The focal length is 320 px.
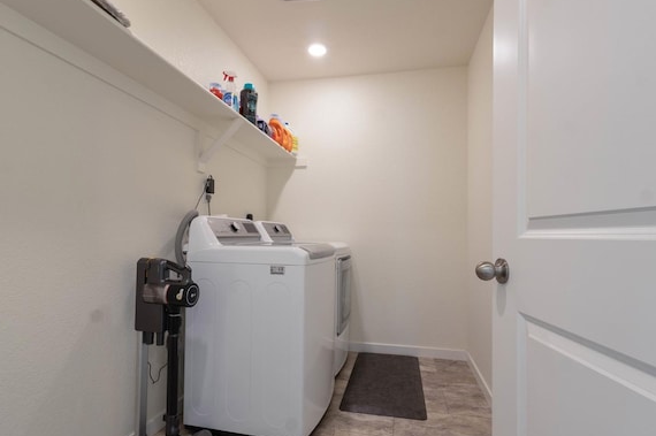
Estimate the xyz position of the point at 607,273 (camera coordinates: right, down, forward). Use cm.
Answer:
(41, 8, 46)

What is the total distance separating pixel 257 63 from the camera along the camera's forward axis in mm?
2736

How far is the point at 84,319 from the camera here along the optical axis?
122 centimetres

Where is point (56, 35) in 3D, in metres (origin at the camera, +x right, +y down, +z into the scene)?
(-0.95, -0.64, 1.14)

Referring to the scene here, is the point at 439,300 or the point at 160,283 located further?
the point at 439,300

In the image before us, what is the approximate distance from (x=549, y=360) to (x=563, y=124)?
17.5 inches

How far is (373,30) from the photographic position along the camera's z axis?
2269 mm

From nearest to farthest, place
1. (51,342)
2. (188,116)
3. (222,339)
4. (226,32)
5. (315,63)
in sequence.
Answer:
1. (51,342)
2. (222,339)
3. (188,116)
4. (226,32)
5. (315,63)

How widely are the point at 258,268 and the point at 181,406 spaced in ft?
2.98

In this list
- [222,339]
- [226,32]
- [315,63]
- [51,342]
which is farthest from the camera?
[315,63]

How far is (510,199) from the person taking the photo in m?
0.77

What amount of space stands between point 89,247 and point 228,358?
2.51 ft

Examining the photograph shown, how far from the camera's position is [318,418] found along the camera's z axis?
1573mm

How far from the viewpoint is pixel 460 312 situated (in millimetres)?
2594

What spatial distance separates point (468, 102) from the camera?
2.64 m

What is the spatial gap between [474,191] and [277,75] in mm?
1984

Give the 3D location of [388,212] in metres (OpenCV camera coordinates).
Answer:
(0.53, -0.05, 2.79)

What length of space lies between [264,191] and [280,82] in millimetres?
1052

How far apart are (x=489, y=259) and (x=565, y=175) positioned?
64.0 inches

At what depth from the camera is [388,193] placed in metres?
2.79

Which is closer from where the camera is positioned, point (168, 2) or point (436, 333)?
point (168, 2)

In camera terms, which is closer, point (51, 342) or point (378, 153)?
point (51, 342)

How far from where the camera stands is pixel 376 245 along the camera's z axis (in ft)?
9.16
